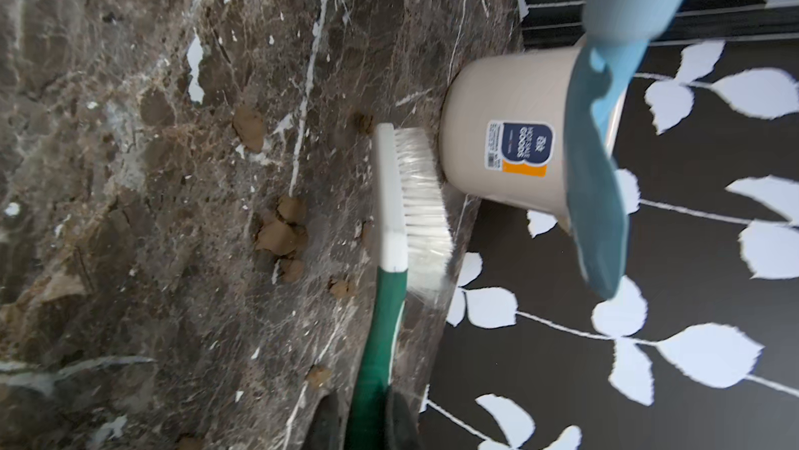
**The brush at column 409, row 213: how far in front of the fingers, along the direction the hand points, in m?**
0.057 m or so.

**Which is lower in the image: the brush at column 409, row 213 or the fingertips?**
The fingertips are lower in the image.

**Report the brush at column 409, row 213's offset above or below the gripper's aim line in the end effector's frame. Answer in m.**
It's 0.028 m up.

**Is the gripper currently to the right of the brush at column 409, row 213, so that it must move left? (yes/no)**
no

